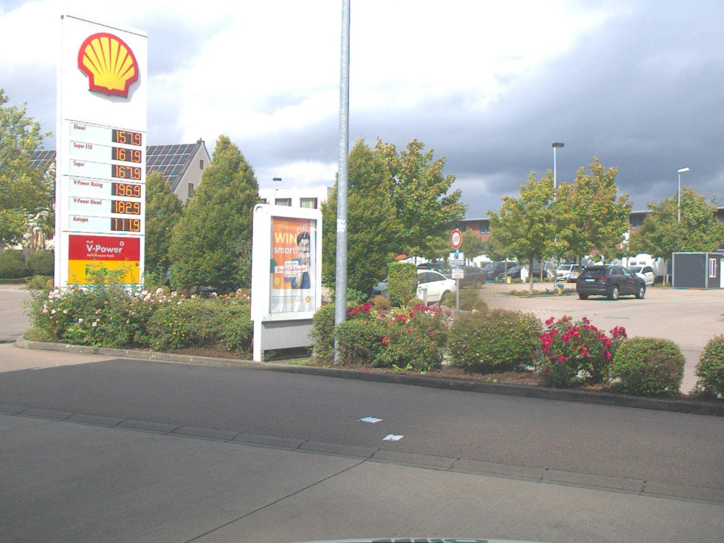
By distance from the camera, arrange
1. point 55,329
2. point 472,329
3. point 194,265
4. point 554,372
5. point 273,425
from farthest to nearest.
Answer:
1. point 194,265
2. point 55,329
3. point 472,329
4. point 554,372
5. point 273,425

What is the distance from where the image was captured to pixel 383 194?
27111mm

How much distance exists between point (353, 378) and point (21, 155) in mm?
60859

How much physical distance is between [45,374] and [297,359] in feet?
14.0

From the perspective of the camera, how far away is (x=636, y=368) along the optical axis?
8.71 metres

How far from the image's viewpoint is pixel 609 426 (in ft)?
24.2

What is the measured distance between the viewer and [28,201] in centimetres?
6114

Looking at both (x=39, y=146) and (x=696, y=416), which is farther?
(x=39, y=146)

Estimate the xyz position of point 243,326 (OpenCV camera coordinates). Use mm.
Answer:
(-2198, 979, 13678)

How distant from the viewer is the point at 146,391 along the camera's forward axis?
988 cm

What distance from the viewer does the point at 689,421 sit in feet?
25.0

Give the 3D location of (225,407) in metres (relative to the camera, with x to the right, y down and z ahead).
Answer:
(-1.57, 1.49, 8.48)

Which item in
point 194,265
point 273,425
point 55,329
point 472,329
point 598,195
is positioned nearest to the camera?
point 273,425

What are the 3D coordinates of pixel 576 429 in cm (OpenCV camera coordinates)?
(213, 149, 718)

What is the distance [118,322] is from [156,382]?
14.0 ft

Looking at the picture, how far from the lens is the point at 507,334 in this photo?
10.1 meters

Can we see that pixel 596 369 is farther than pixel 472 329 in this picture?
No

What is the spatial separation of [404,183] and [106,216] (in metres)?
15.8

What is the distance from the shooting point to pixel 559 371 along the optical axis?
9335 mm

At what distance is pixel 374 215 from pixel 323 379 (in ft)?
52.8

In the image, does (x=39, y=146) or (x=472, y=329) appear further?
(x=39, y=146)

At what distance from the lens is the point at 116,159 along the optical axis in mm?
17759

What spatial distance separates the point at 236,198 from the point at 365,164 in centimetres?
815
